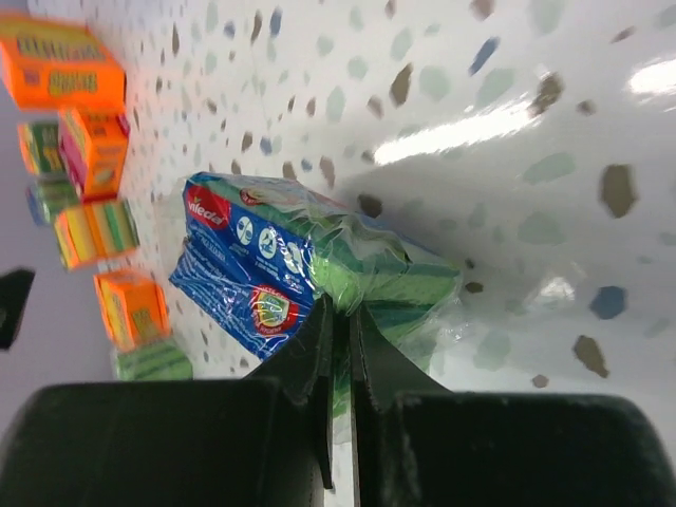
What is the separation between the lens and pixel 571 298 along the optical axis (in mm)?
178

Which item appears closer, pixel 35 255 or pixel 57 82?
pixel 57 82

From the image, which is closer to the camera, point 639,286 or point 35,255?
point 639,286

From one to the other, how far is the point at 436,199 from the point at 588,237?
0.240ft

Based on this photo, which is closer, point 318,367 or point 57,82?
point 318,367

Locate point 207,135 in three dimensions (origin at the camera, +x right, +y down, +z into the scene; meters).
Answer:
(-0.122, -0.109, 0.363)

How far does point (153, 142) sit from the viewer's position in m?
0.448

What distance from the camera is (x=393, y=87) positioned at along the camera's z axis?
0.217 meters

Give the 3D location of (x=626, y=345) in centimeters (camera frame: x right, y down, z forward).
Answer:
(11.4, 3.5, 16.7)

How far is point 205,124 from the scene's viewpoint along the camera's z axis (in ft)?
1.186

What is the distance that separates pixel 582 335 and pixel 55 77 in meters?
0.514

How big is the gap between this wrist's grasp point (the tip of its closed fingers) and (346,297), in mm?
19

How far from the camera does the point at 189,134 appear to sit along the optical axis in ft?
1.264

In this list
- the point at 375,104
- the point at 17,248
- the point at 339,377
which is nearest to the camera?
the point at 339,377

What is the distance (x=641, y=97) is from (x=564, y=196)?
0.141ft

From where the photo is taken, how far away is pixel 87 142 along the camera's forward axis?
0.480 m

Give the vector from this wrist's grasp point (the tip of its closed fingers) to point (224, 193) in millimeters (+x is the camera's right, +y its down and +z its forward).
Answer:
(-52, -47, 31)

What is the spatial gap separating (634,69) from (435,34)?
0.087m

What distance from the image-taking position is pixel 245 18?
290mm

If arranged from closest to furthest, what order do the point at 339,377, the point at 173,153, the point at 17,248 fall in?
the point at 339,377 < the point at 173,153 < the point at 17,248

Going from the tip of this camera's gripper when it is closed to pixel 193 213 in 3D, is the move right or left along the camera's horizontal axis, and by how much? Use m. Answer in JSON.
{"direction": "left", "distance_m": 0.069}

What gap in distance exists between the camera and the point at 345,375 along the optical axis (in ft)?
0.416

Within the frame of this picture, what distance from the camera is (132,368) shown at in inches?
19.24

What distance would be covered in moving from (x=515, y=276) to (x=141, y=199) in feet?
1.541

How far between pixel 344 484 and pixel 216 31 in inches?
14.70

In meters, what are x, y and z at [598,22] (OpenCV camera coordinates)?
(0.092, -0.086, 0.149)

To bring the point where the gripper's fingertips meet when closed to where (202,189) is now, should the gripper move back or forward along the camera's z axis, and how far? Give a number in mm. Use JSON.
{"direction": "forward", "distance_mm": 40}
